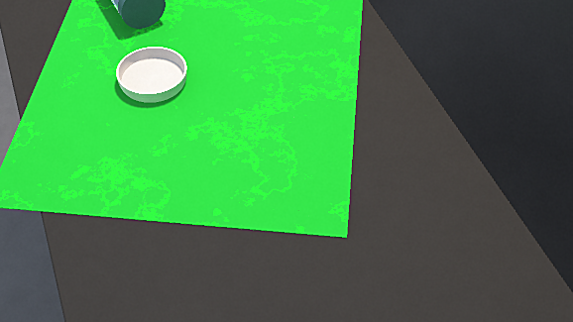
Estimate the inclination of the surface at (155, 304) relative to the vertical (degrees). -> 90°
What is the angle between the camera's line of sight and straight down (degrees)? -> 42°
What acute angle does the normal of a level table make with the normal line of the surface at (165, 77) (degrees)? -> 0°
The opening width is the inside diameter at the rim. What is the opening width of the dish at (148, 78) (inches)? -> 3.4 inches
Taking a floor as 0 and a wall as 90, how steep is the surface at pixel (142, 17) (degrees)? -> 90°
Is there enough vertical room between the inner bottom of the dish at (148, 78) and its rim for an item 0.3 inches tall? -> Yes
